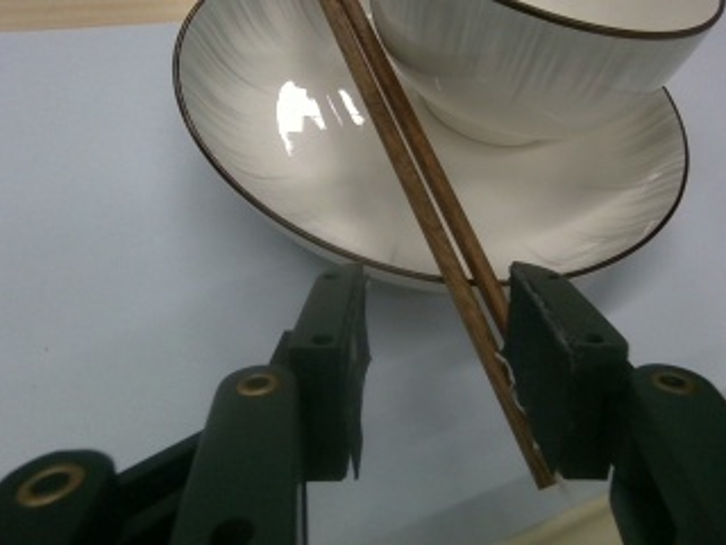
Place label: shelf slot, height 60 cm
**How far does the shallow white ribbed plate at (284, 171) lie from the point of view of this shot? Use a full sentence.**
The camera sees the shallow white ribbed plate at (284, 171) at a depth of 17 centimeters.

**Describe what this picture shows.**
A dark two-fingered gripper is open in front of a white, dark-rimmed plate that has a matching bowl and a pair of brown wooden chopsticks resting on it.

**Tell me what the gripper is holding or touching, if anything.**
The gripper is open and not gripping anything, though its right finger is right beside the chopsticks and may be touching them.

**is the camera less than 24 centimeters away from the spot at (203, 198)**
yes

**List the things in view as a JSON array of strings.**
["plate", "bowl", "pair of chopsticks", "gripper", "pale tabletop or covering"]

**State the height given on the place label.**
The label gives a height of 60 cm.

